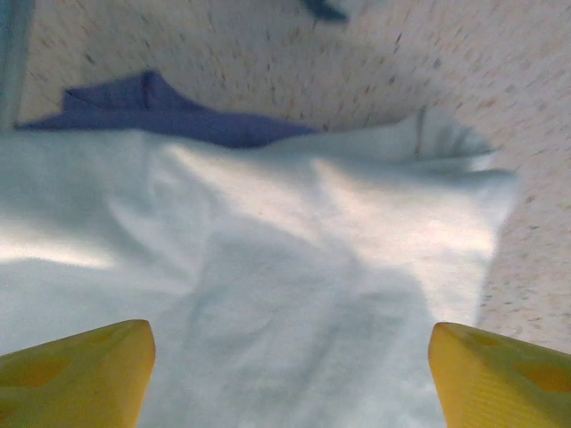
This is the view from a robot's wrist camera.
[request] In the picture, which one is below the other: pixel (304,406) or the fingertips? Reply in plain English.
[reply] In the picture, pixel (304,406) is below the fingertips.
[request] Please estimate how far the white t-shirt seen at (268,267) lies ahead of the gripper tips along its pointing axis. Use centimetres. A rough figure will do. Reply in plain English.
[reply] Ignoring sideways offset, the white t-shirt seen at (268,267) is ahead of the fingertips along the gripper's pointing direction by 5 centimeters.
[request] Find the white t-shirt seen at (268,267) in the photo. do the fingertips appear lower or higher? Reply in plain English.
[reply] In the photo, the fingertips appear lower than the white t-shirt seen at (268,267).
